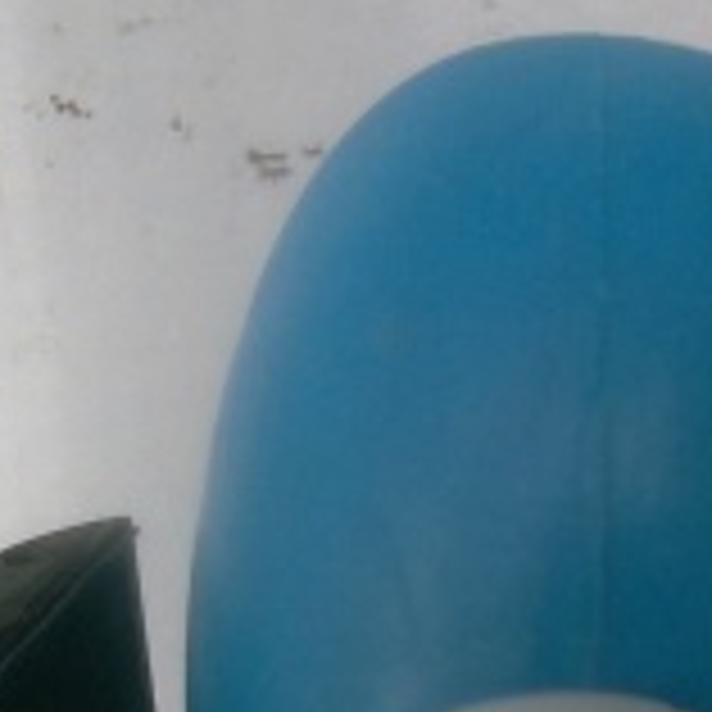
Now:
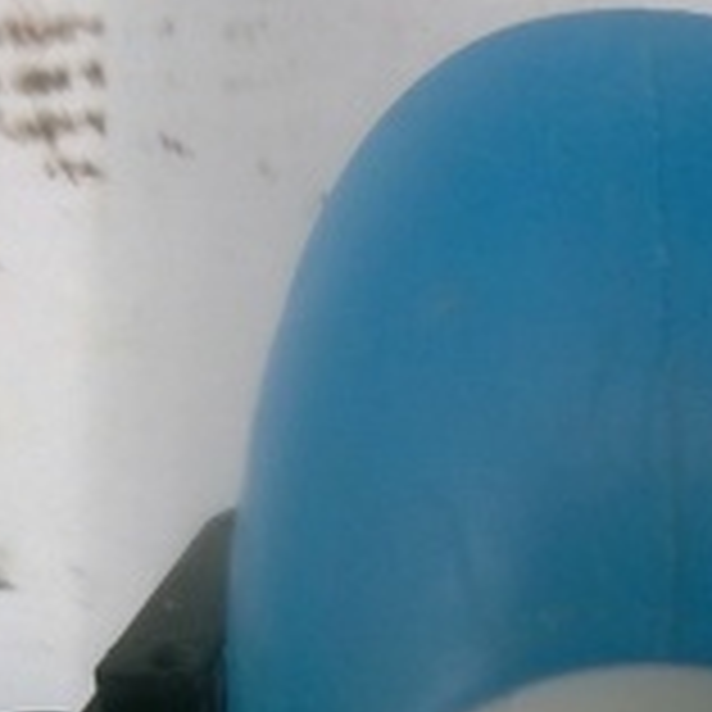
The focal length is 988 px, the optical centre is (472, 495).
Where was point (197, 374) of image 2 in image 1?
[126, 372]
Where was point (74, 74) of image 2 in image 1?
out of view
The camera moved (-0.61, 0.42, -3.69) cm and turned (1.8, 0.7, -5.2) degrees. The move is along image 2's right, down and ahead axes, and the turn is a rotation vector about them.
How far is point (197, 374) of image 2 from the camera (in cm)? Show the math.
In image 1: (126, 372)
Lens distortion: small
With the camera's turn undone = (126, 372) rotated by (-1.8, -0.7, 5.2) degrees = (125, 372)
Parallax in x = 125 - 197 = -72 px
Pixels from centre = 125 - 472 = -347 px
Depth = (focal length · move right - pixels from centre · move ahead) / parallax = (988 · (-0.61) - (-347) · (-3.69)) / (-72) = (-602.68 - 1280.43) / (-72) = -1883.11 / (-72) = 26.2 cm
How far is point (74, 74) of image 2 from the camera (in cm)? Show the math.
In image 1: out of view, so can't triangulate
Depth ≈ 24.3 cm
